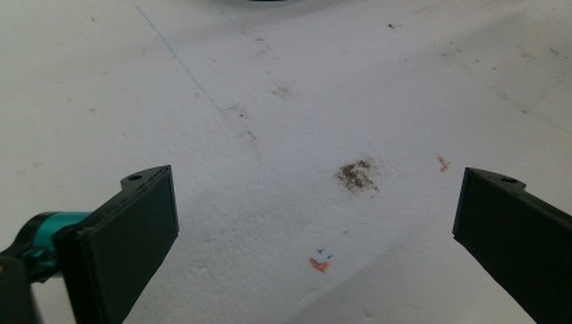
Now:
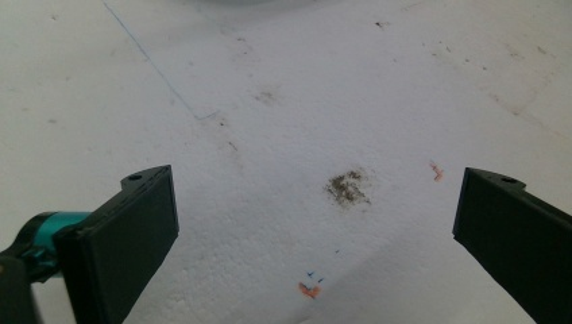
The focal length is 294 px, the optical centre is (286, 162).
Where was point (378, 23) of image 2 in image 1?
[390, 25]
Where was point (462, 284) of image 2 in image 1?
[464, 266]
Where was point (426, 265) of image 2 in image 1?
[430, 248]
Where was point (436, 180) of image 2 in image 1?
[442, 171]
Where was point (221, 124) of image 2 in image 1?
[241, 115]
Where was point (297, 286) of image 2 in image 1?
[308, 261]
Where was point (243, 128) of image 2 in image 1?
[261, 120]
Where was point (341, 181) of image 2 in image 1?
[351, 169]
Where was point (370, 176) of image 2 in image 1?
[378, 165]
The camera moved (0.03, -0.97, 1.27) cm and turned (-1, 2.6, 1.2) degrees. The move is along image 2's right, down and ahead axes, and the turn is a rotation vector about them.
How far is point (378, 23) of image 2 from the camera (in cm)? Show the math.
Match in image 1: (390, 25)
Lens distortion: small
Without the rotation = (390, 25) rotated by (1, -2.6, -1.2) degrees = (373, 19)
Shift in x = 373 - 378 = -5 px, too small to triangulate
Estimated depth ~ 24.9 cm
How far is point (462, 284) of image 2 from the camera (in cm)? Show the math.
Match in image 1: (464, 266)
Lens distortion: small
Without the rotation = (464, 266) rotated by (1, -2.6, -1.2) degrees = (447, 254)
Shift in y = 254 - 284 = -30 px
Pixels from centre = 254 - 162 = 92 px
Depth = (focal length * move down - pixels from centre * move ahead) / shift = (294 * (-0.97) - 92 * 1.27) / (-30) = (-285.18 - 116.84) / (-30) = -402.02 / (-30) = 13.4 cm
